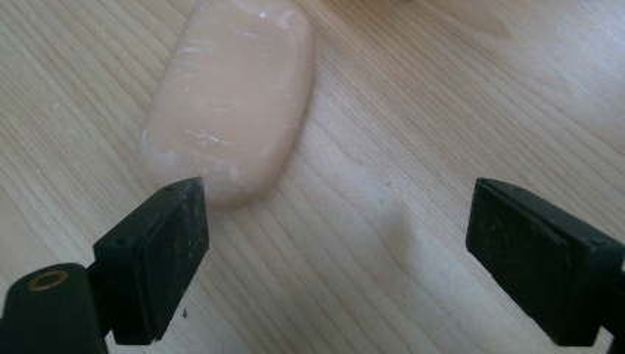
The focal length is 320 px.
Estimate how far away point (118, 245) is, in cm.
6.0
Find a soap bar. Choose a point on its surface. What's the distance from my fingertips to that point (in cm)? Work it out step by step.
Where the fingertips would meet: at (337, 195), depth ≈ 11.2 cm
Soap bar: at (229, 106), depth ≈ 12.1 cm
Forward = object depth − fingertip depth = 12.1 − 11.2 = 0.9 cm
Right of the fingertips ≈ -4.0 cm
Down from the fingertips ≈ -3.3 cm
Total distance = √(forward² + right² + down²) = √(0.9² + (-4.0)² + (-3.3)²) = 5.3 cm
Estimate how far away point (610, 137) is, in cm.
14.0
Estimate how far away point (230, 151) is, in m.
0.117
